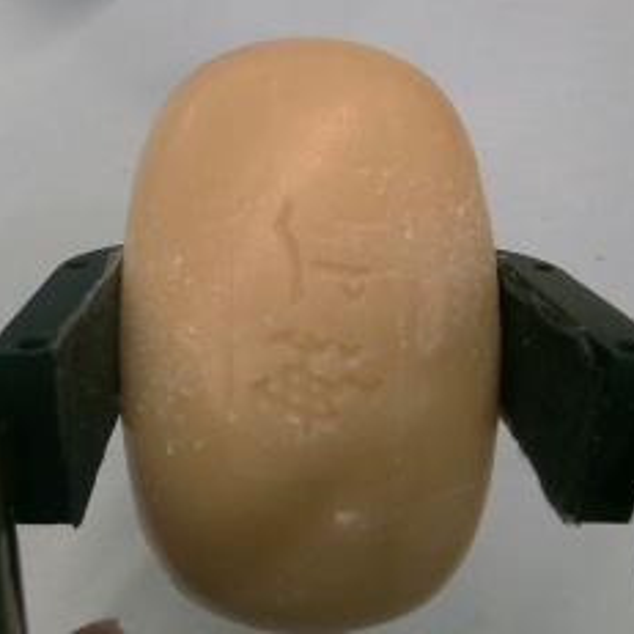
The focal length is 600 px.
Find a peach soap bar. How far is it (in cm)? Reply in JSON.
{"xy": [311, 325], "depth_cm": 7.7}
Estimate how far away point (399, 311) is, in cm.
7.9
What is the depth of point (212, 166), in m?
0.084
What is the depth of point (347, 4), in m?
0.194
